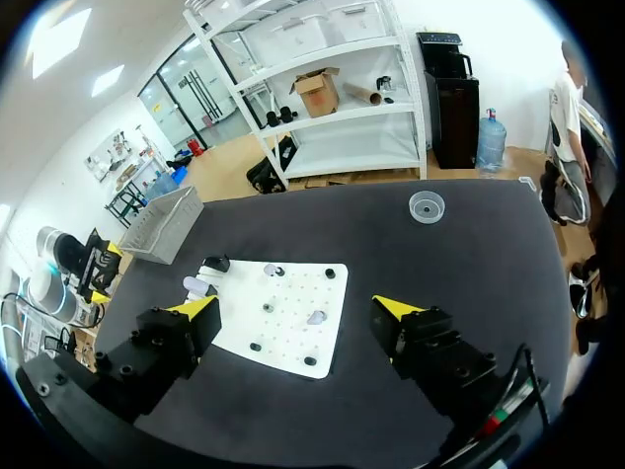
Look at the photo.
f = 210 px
What's the camera depth reading for the point at column 477, row 237? Answer in cm. Tell me briefly. Looks like 24.1 centimetres.
In the actual world, the point at column 155, row 80 is how far from the point at column 477, row 237? Answer in cm. Tell me briefly. About 491.3 centimetres.
Straight-line distance, the point at column 314, row 320 to the point at column 381, row 178? Answer in cm. Answer in a sentence. My estimate is 143.2 centimetres.
Are the camera and the point at column 371, row 240 less than 59 centimetres apart? Yes.
Which sits closer to the camera, the point at column 314, row 320 or the point at column 155, row 80, in this frame? Reply in plain English. The point at column 314, row 320, by the look of it.
How far does the point at column 356, row 103 lie from the point of view of this shot? Answer in cm. Tell me briefly. Roughly 113.7 centimetres from the viewpoint.
